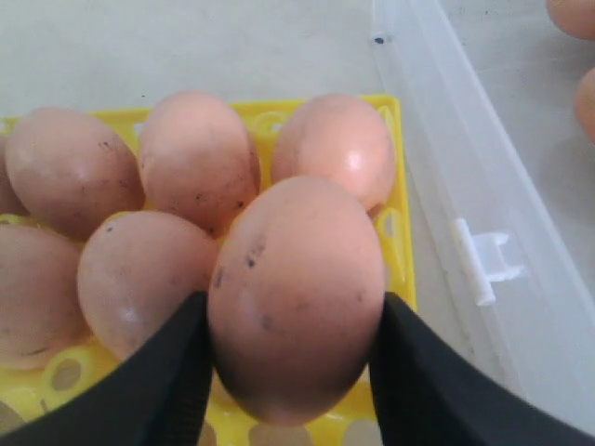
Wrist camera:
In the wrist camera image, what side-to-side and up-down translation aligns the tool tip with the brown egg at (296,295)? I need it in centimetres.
0.0 right, 2.4 up
